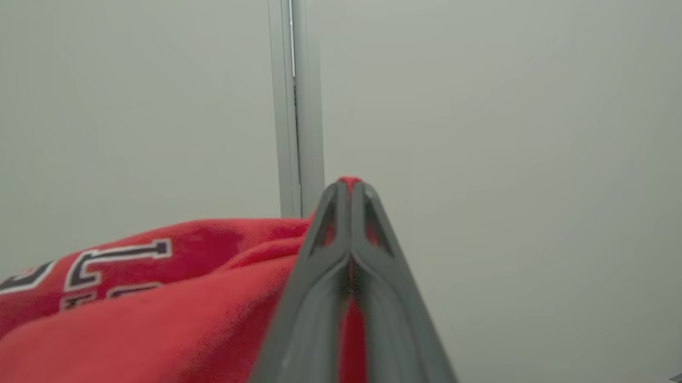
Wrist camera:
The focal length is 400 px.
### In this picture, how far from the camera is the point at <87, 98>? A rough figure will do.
48 cm

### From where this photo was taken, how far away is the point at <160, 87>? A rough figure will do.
51 cm

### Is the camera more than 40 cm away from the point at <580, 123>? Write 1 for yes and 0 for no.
1

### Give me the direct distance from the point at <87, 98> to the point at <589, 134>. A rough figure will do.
87 cm

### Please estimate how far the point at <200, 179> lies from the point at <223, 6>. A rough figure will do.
24 cm

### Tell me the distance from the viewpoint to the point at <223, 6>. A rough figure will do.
53 cm

